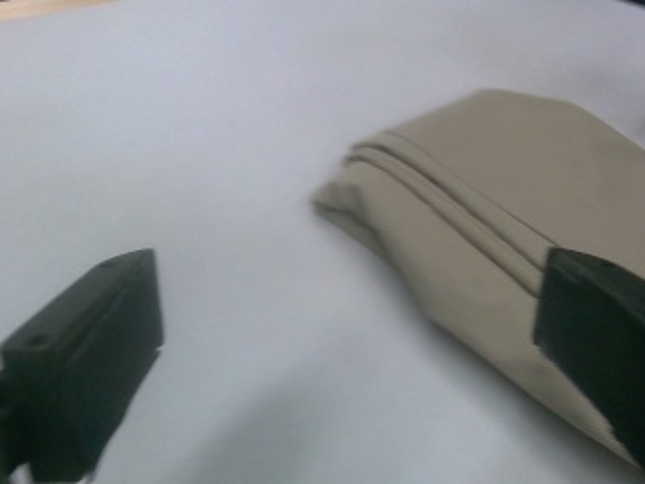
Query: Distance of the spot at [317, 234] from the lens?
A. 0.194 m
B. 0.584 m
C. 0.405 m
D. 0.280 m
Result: A
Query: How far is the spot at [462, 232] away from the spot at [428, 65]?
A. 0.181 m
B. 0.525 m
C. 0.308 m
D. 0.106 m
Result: A
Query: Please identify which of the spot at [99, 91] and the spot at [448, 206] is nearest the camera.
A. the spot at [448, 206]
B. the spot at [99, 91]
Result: A
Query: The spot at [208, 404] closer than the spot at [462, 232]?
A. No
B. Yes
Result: B
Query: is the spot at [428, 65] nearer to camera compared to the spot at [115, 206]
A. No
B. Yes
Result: A
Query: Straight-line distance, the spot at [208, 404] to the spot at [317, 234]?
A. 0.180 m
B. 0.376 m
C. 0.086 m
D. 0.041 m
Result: C
